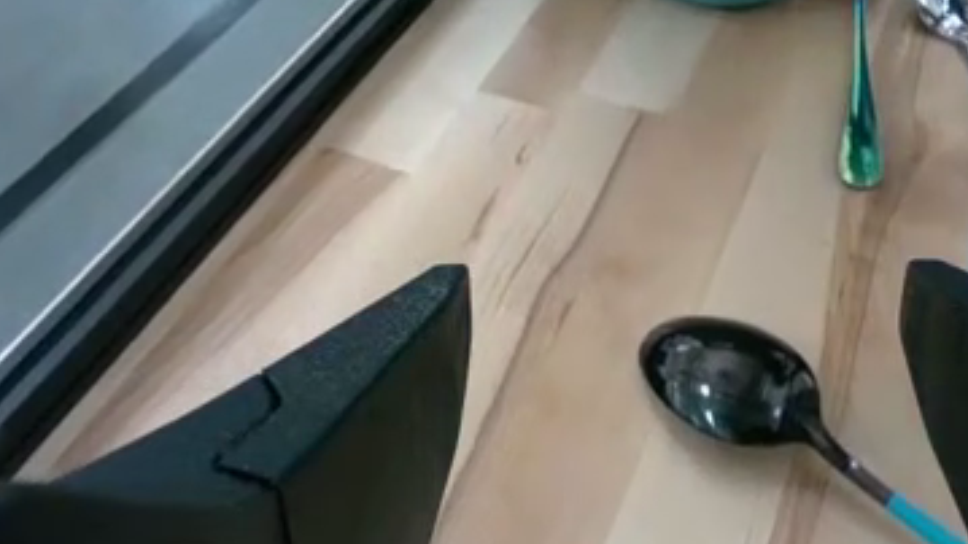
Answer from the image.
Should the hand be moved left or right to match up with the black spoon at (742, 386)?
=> right
